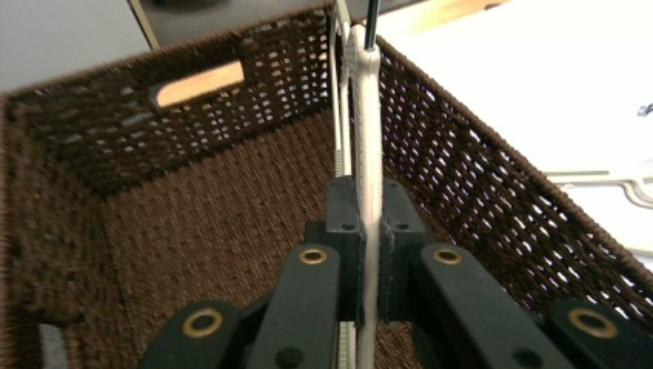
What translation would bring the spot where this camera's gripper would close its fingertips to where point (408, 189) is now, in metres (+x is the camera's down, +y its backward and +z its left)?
(-0.003, -0.203, -0.068)

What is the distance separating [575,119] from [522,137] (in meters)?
0.08

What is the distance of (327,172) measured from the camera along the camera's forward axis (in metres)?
0.33

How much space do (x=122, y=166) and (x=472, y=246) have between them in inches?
12.21

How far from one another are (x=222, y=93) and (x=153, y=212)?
0.414 ft

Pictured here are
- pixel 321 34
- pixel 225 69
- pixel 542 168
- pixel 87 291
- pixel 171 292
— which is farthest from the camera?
pixel 225 69

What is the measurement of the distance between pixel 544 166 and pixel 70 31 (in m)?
1.37

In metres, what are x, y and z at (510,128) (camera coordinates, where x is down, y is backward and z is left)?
(-0.063, -0.373, -0.206)

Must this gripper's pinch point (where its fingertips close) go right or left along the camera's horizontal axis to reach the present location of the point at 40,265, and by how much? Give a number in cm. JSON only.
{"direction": "left", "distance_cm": 16.6}

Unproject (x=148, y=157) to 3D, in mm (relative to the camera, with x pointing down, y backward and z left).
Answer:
(-25, -308, 165)

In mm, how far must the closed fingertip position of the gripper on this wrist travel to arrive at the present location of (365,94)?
41

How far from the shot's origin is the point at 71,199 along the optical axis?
0.25 meters

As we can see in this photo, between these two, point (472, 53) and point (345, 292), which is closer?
point (345, 292)

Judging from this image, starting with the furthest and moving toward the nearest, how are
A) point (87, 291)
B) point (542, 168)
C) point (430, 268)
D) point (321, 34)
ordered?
point (542, 168) → point (321, 34) → point (87, 291) → point (430, 268)

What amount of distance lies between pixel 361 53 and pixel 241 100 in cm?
25.2

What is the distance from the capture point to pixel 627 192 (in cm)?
32.5

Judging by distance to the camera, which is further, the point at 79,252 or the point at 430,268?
the point at 79,252

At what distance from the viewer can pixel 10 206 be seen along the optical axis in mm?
179

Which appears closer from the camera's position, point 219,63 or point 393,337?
point 393,337

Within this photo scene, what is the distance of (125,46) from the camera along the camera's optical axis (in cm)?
120.8

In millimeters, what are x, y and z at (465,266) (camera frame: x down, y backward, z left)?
(17, -69, -29)

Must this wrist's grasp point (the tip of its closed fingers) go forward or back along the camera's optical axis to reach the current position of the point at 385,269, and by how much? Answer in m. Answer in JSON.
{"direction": "back", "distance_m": 0.030}

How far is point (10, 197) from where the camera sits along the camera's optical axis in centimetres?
18.3

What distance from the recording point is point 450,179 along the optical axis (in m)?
0.25

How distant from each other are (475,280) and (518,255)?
18.7 cm

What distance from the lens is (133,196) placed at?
313mm

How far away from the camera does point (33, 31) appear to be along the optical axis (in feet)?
3.35
